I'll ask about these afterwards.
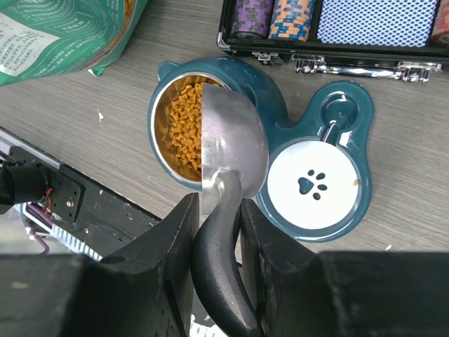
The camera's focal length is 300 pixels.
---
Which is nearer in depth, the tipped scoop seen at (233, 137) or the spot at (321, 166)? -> The tipped scoop seen at (233, 137) is the nearer one.
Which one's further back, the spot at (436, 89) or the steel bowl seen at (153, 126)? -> The steel bowl seen at (153, 126) lies farther out.
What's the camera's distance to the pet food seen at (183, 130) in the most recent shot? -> The pet food seen at (183, 130) in the most recent shot sits about 0.342 m away.
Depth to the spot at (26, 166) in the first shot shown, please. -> Somewhere near 0.496 m.
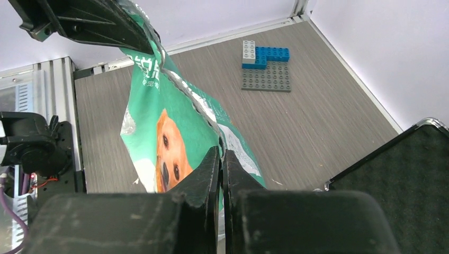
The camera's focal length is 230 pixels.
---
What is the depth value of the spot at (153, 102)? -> Roughly 0.242 m.
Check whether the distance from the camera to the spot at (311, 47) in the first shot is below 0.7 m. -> yep
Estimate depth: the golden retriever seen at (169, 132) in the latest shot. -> Depth: 0.208 m.
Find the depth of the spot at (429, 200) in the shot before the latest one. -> Around 0.289 m.
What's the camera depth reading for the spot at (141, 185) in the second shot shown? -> 0.473 m or so.
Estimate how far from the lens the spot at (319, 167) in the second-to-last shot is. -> 0.312 m.
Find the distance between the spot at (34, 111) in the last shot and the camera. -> The camera is 0.542 m from the spot at (34, 111) in the last shot.
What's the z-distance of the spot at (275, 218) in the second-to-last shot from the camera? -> 0.326 m.
